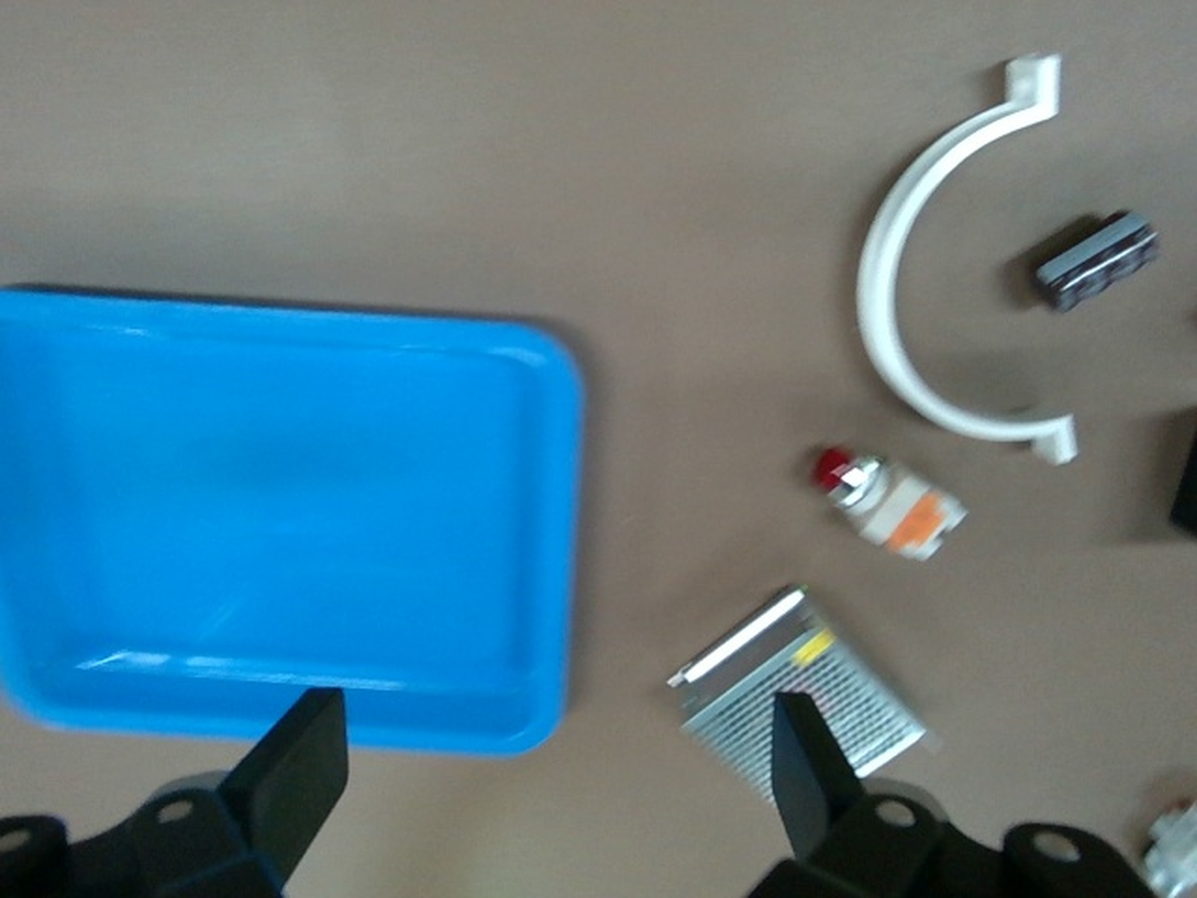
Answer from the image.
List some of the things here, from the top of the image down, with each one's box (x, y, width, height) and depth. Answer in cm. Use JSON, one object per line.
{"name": "white curved handle", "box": [857, 54, 220, 410], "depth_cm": 31.7}
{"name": "black object", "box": [1027, 211, 133, 101], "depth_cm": 34.5}
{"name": "blue plastic tray", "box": [0, 290, 582, 464], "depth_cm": 41.2}
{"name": "small bottle", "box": [812, 447, 155, 112], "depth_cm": 38.3}

